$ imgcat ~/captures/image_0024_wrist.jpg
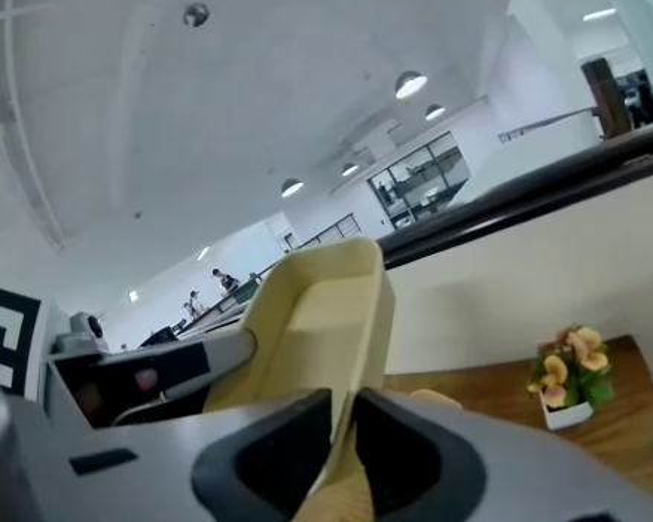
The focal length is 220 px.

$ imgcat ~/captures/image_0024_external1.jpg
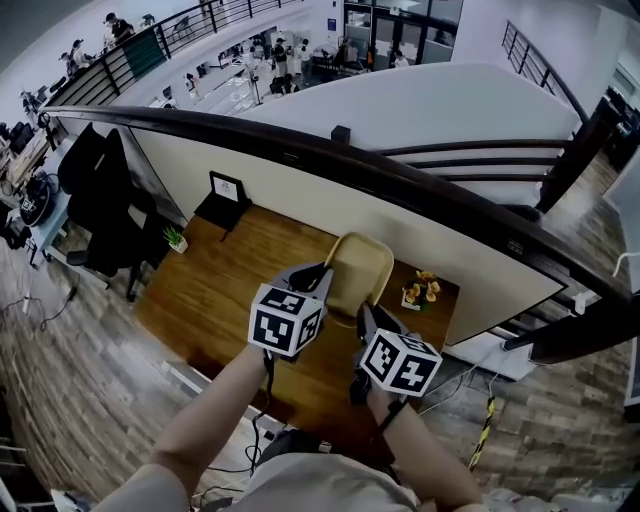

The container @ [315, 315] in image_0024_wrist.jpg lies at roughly 17.6 cm from the camera.
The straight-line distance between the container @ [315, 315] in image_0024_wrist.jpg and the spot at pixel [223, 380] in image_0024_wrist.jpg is 8.4 cm.
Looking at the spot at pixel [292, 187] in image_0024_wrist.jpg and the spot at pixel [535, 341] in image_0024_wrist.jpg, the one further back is the spot at pixel [292, 187] in image_0024_wrist.jpg.
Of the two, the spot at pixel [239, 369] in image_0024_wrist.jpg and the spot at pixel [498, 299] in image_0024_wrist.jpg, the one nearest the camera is the spot at pixel [239, 369] in image_0024_wrist.jpg.
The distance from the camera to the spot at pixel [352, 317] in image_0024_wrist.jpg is 15.5 cm.
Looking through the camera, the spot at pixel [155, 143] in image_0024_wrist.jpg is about 259.1 cm away.
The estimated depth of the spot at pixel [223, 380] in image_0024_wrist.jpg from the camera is 14.5 cm.
